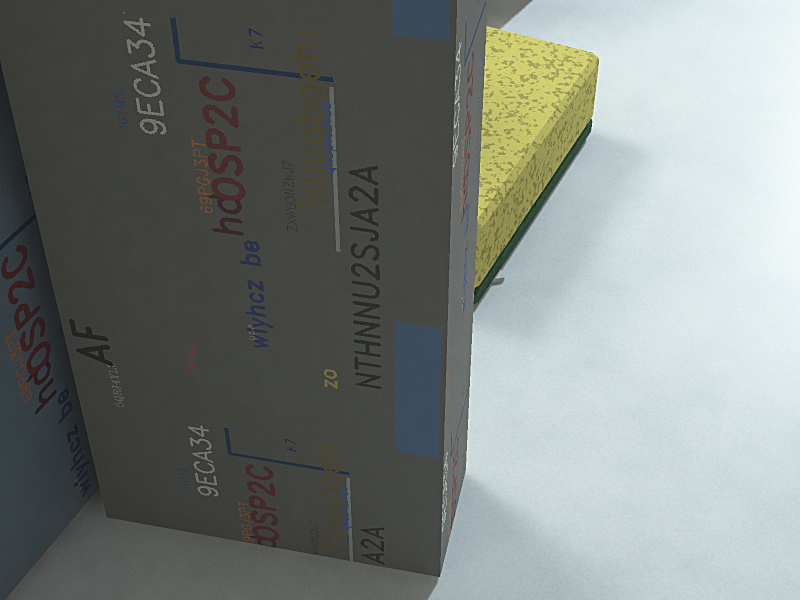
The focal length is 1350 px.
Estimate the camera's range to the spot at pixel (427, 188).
Around 26.6 centimetres.
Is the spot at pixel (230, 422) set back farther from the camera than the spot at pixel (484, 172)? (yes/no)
No.
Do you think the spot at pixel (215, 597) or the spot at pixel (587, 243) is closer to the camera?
The spot at pixel (215, 597).
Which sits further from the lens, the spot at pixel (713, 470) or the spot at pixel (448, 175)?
The spot at pixel (713, 470).
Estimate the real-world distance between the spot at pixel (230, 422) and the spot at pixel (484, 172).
Around 13.6 centimetres.
